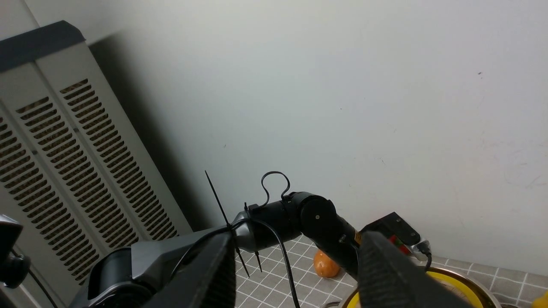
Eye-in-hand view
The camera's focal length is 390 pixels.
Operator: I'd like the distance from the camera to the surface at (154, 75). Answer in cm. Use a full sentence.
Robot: By my estimate, the surface at (154, 75) is 113.1 cm from the camera.
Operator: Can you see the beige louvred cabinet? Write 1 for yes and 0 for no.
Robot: 1
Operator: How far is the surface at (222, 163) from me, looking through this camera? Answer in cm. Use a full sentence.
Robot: In this image, the depth of the surface at (222, 163) is roughly 117.0 cm.
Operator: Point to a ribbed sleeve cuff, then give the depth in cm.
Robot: I don't see a ribbed sleeve cuff.
